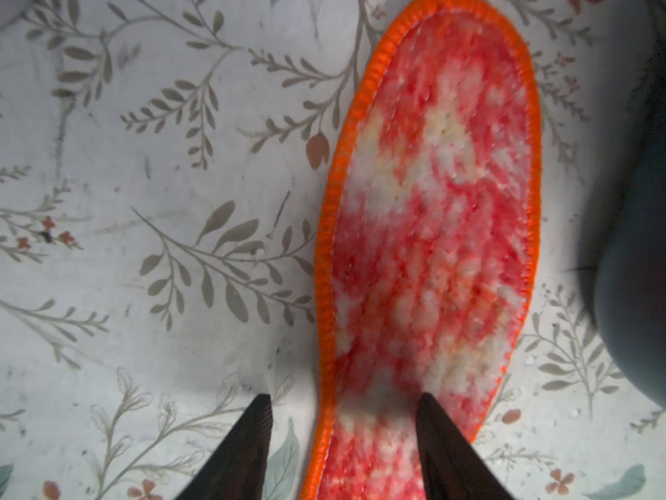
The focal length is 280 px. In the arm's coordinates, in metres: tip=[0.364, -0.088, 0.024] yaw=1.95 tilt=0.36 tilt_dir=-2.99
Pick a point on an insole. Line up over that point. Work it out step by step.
Insole: at (430, 224)
Where the gripper would land: (341, 396)
Error right in the image: about 0.030 m
Error up in the image: about 0.057 m
Image right, in the arm's axes = (cos(yaw), sin(yaw)) = (cos(1.95), sin(1.95)) = (-0.370, 0.929)
Image up, in the arm's axes = (-sin(yaw), cos(yaw)) = (-0.929, -0.370)
Move = error right * image right + error up * image up = 0.030 * (-0.370, 0.929) + 0.057 * (-0.929, -0.370) = (-0.064, 0.007) m
Goal = tip + move = (0.364, -0.088) + (-0.064, 0.007) = (0.300, -0.081) m
Distance to move = sqrt((-0.064)^2 + 0.007^2) = 0.064 m
Lined up already (within 0.02 m)? 0.064 >= 0.02, so no
